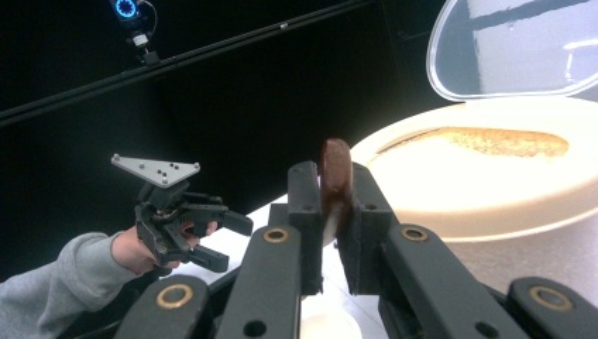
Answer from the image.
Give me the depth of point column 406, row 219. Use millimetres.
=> 183 millimetres.
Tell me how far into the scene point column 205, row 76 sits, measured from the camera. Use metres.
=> 1.138 metres.
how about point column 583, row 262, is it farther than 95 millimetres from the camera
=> Yes.
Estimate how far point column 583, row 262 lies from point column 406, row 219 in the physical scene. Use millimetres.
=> 110 millimetres.
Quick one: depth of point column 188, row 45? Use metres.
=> 1.094 metres.
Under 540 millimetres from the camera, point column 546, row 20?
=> Yes.
